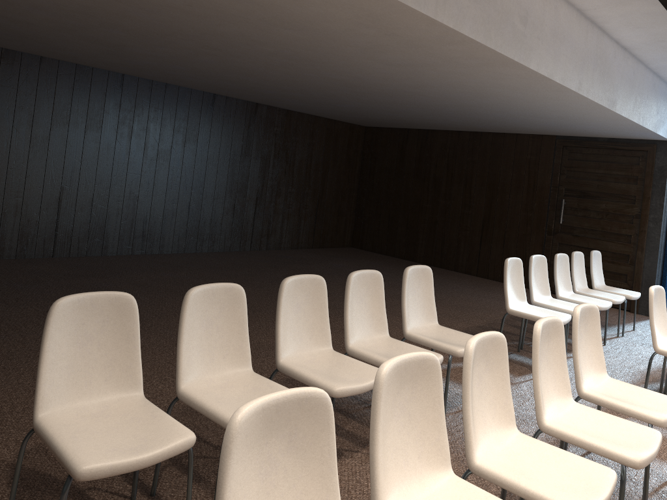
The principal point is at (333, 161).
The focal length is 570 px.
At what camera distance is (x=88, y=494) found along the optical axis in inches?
96.5

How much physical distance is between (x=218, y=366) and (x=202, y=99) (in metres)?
6.39

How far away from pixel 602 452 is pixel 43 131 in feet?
22.1

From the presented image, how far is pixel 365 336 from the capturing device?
357cm

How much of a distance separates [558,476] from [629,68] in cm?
522

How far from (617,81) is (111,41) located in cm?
509

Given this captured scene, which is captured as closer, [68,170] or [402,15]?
[402,15]

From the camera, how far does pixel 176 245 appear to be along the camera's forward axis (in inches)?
335

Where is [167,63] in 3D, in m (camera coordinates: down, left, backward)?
(-1.09, 1.84, -6.30)

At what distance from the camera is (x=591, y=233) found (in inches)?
336

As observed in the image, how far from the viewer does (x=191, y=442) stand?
6.88ft

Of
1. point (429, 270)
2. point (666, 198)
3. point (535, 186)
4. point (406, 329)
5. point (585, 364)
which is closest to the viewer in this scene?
point (585, 364)

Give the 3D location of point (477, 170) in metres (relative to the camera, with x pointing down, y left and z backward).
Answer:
(0.14, -2.47, -9.81)

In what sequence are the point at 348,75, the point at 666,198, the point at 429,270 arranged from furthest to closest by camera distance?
the point at 666,198
the point at 348,75
the point at 429,270

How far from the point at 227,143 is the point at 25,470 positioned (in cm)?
668

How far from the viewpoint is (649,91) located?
22.7ft

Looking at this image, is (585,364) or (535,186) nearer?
(585,364)

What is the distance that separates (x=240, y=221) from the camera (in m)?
9.36

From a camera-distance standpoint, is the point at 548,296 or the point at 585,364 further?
the point at 548,296

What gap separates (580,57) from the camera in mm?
5144

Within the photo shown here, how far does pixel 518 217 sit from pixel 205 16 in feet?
22.4

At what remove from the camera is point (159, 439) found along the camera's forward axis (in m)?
2.07

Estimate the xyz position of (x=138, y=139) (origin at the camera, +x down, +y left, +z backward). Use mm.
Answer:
(-308, 2704, -7912)
